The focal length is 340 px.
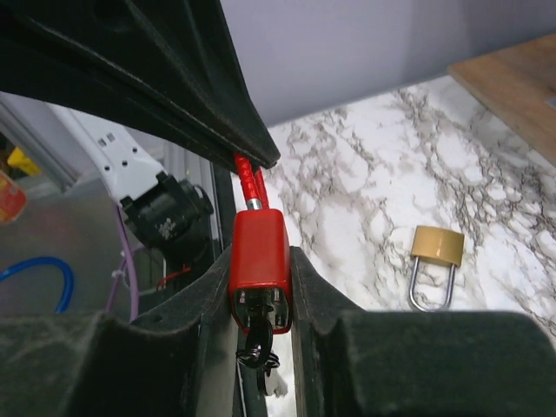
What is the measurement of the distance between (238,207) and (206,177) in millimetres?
107

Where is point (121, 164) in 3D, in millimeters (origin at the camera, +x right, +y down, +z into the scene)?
(-170, -49, 363)

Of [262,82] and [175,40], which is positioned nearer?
[175,40]

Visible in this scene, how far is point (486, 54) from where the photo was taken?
2.118ft

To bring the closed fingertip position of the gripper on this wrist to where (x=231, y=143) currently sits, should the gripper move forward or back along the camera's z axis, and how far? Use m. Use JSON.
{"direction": "back", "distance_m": 0.023}

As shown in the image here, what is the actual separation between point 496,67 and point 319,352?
29.10 inches

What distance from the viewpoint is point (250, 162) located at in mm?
136

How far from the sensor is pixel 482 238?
0.425m

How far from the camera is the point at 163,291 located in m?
0.471

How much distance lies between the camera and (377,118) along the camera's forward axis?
2.010 feet

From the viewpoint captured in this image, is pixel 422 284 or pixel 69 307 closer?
pixel 422 284

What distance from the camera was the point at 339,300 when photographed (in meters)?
0.087

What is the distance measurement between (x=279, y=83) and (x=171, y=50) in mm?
590

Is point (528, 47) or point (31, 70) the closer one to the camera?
point (31, 70)

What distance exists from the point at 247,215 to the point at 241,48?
1.837ft

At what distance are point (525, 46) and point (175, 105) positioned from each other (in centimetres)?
77.6

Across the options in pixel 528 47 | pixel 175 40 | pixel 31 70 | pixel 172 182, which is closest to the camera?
pixel 31 70

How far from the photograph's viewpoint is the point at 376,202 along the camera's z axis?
0.495 metres

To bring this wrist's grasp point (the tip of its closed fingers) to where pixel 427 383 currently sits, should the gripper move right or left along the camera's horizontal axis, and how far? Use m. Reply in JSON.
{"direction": "right", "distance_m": 0.020}

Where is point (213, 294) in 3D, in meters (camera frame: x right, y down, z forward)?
(-0.018, 0.023, 0.093)

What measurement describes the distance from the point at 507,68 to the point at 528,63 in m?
0.035

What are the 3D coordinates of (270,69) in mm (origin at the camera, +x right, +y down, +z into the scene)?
(-18, -262, 630)

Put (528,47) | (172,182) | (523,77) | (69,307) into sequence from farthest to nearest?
1. (528,47)
2. (523,77)
3. (69,307)
4. (172,182)

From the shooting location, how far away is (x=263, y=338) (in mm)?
102

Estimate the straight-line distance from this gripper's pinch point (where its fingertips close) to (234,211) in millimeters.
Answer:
403

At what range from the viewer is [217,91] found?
12.4 centimetres

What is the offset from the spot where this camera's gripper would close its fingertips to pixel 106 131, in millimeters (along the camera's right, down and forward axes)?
(-174, -101, 203)
